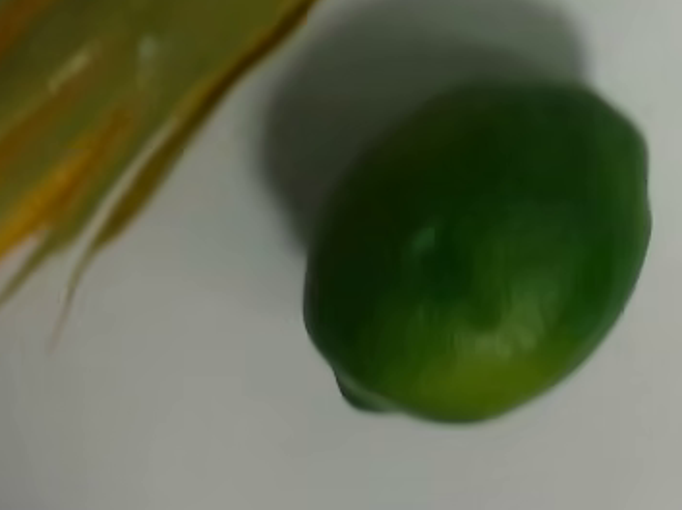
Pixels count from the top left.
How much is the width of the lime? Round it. 7 centimeters.
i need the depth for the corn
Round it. 22 centimeters.
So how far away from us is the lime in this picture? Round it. 22 centimeters.
